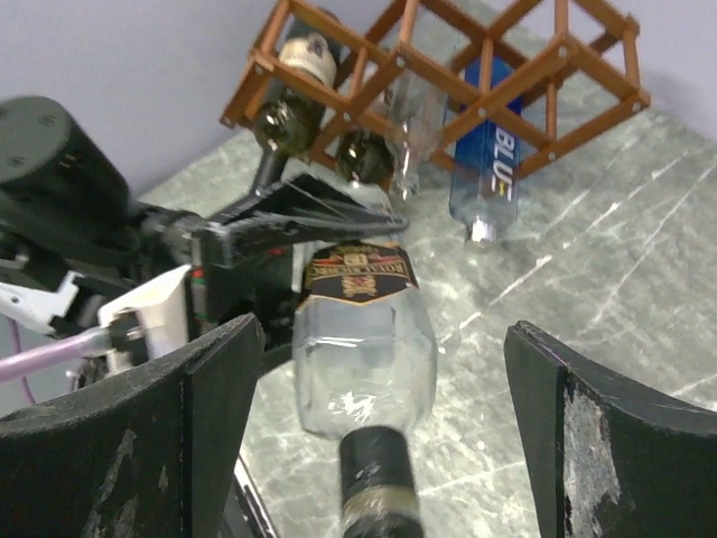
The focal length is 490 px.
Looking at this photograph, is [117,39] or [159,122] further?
[159,122]

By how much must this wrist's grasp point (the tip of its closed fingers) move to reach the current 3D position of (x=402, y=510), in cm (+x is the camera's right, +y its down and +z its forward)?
(0.7, 6.4, 1.5)

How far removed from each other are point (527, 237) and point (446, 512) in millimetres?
332

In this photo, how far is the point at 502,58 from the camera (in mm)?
563

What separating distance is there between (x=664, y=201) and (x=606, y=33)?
21.3 cm

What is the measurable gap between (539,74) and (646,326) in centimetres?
29.3

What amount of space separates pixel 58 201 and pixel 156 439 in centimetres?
22.2

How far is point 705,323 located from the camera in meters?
0.490

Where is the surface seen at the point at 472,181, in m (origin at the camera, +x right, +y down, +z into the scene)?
(0.129, -0.099, 0.540)

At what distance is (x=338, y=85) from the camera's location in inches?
25.62

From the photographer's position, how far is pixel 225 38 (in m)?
0.738

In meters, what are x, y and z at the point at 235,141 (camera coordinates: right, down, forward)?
(-0.201, -0.211, 0.824)

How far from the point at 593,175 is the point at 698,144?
0.142 m

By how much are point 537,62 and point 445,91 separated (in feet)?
0.329

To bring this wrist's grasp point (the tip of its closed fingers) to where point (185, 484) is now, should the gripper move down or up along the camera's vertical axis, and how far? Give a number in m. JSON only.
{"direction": "down", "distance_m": 0.025}

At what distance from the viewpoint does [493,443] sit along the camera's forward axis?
494mm

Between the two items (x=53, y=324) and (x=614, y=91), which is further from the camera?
(x=53, y=324)

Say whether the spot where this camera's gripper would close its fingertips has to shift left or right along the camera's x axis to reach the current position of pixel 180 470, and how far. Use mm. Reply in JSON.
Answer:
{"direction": "left", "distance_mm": 43}

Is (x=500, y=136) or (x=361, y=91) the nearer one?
(x=361, y=91)

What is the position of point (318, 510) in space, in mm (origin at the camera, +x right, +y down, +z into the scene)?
(-40, 251, 511)

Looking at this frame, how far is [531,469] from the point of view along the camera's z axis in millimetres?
115

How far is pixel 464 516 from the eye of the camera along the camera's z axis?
1.544 ft

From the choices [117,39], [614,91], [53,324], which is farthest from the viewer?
[117,39]

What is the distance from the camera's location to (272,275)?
330 mm

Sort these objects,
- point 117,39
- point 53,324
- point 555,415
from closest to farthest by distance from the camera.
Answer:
1. point 555,415
2. point 53,324
3. point 117,39

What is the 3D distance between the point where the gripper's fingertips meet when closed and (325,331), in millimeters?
80

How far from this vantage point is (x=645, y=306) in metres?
0.516
